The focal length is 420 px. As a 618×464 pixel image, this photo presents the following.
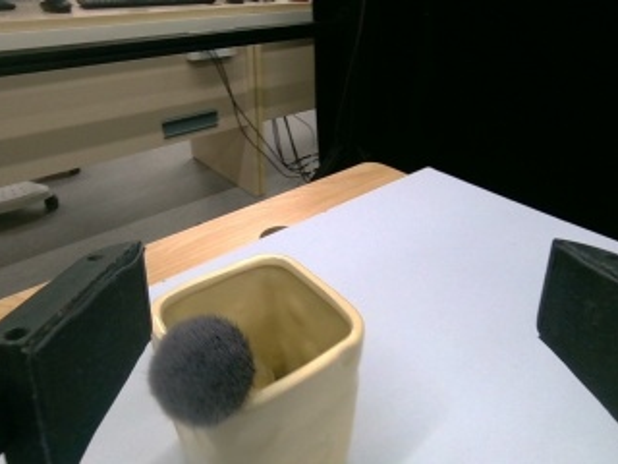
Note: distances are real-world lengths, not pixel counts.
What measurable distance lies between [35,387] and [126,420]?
24.3 cm

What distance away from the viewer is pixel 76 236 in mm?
1526

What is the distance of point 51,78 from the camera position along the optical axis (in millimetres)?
1130

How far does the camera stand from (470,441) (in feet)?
0.846

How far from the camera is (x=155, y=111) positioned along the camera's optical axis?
4.465ft

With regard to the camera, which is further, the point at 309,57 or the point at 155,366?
the point at 309,57

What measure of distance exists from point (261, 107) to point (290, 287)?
1.470 meters

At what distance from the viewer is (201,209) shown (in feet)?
5.595

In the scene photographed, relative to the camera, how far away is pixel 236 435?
16.0cm

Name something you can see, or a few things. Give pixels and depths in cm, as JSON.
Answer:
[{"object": "cup", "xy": [294, 385], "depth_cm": 16.3}]

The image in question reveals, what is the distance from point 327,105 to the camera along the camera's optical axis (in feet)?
4.680

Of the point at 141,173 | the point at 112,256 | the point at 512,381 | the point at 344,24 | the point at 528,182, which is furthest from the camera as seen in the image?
the point at 141,173

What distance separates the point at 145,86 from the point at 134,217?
563mm

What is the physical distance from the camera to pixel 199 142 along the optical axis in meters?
2.020

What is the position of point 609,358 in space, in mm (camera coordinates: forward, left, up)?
(77, -54, -23)

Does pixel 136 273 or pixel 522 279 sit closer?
pixel 136 273

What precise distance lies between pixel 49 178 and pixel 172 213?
2.461 ft

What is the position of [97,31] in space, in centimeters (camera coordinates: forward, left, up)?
(101.5, 52.3, 49.4)
